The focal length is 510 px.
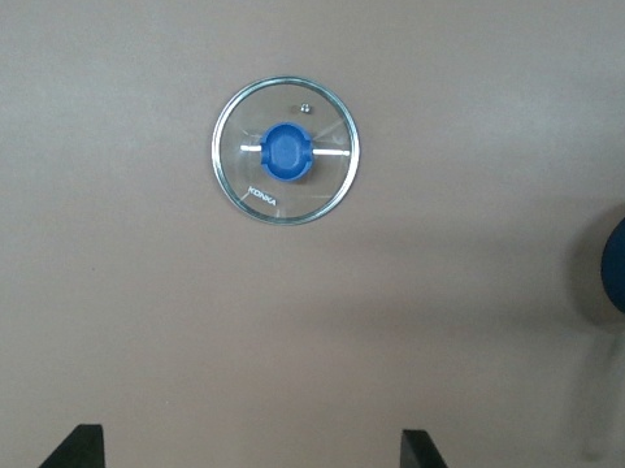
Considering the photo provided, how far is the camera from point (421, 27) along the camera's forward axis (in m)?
0.601

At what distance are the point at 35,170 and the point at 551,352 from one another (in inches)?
27.19

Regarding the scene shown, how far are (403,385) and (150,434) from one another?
34.4 cm

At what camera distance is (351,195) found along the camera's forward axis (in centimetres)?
62.2

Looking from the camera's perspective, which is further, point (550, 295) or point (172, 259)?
point (550, 295)

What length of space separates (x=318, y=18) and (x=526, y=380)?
1.723 feet

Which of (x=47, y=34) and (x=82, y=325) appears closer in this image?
(x=47, y=34)

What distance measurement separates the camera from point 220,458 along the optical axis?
65.6 cm

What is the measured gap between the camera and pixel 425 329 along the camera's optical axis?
2.134ft

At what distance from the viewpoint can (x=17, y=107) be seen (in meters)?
0.579

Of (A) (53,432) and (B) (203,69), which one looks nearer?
(B) (203,69)

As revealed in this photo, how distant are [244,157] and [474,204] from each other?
0.287 m

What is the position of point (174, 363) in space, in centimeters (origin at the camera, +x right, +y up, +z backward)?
(-17.9, -16.8, -63.4)

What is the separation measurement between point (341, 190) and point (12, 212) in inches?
15.78

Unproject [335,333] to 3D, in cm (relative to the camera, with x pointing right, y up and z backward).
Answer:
(2.9, -12.8, -64.3)

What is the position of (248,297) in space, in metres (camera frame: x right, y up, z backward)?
(-0.081, -0.080, -0.629)

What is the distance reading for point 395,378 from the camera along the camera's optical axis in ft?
2.155

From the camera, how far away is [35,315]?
2.010 feet

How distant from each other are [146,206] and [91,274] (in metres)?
0.112

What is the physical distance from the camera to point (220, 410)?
64.6cm

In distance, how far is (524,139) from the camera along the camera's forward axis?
0.627m
